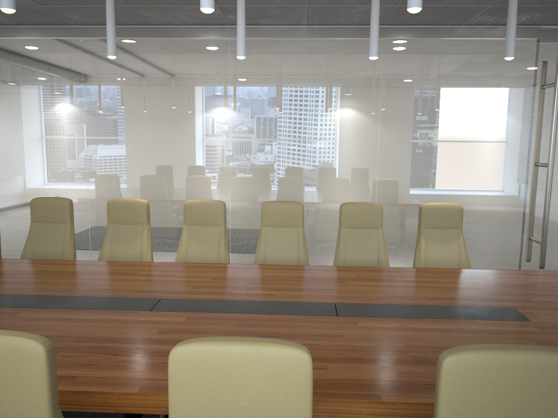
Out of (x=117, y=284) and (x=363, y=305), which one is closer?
(x=363, y=305)

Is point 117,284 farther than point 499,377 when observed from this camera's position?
Yes

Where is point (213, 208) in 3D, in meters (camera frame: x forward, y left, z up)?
(4.89, 0.66, 0.00)

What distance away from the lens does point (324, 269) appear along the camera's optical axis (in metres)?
4.23

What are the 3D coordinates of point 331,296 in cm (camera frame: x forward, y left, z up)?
(349, -38, -63)

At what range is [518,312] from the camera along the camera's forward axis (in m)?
3.21

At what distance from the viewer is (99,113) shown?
6.59 metres

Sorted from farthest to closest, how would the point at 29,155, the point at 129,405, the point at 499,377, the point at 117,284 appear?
the point at 29,155 → the point at 117,284 → the point at 129,405 → the point at 499,377

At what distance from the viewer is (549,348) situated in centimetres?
143

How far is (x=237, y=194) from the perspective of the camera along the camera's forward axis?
666 cm

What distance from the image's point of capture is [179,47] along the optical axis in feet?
21.1

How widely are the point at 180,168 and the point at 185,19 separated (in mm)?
1917

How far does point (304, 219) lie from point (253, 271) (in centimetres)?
262

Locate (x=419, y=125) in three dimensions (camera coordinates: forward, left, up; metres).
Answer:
(6.42, -1.86, 1.10)

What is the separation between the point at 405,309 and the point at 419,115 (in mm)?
3832

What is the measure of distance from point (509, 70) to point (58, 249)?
585cm

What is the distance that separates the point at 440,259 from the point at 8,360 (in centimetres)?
416

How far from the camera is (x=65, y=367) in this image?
2364 mm

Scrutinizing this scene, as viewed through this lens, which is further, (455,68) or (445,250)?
(455,68)

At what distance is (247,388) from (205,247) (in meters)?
3.51

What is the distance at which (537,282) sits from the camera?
3.91 m

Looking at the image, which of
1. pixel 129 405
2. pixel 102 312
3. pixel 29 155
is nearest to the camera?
pixel 129 405

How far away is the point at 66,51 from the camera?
6.50m
